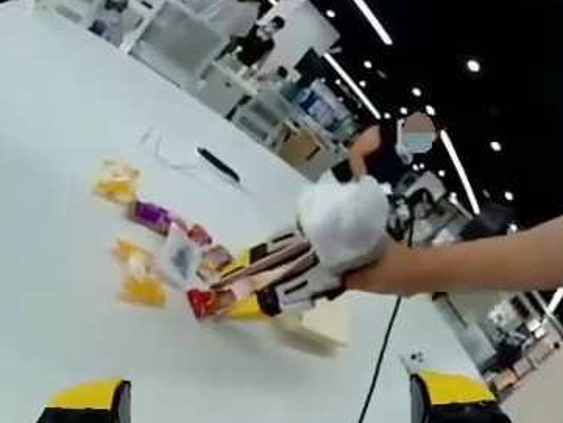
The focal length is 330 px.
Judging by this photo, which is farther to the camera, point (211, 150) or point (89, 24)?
point (89, 24)

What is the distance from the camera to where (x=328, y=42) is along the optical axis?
5316 millimetres

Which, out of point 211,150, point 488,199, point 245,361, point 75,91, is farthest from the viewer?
point 488,199

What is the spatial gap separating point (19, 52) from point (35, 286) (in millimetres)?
504

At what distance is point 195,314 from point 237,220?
0.29m

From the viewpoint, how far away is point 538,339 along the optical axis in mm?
4028

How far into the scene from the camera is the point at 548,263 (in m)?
0.26

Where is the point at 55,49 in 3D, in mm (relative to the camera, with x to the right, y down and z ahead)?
(-493, -368, 541)

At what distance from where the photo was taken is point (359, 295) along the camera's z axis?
83.7 centimetres

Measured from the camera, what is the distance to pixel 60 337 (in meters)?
0.20

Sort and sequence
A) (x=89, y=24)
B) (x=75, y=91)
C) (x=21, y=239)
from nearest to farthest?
1. (x=21, y=239)
2. (x=75, y=91)
3. (x=89, y=24)

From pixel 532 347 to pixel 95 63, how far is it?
20.926ft

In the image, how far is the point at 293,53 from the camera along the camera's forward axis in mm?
5191

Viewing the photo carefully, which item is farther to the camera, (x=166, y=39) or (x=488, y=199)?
(x=488, y=199)

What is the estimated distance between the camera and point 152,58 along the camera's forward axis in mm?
1579

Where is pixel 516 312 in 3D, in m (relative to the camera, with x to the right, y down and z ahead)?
(3.988, 1.638, 4.334)

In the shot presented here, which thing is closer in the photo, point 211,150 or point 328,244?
point 328,244

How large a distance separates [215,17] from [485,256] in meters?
2.23

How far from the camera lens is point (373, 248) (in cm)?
28.6

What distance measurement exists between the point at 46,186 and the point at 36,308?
15.5cm

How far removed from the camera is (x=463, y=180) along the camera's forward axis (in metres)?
4.94

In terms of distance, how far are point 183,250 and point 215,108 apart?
9.074ft

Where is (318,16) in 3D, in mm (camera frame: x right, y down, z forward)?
(694, -3441, 5093)
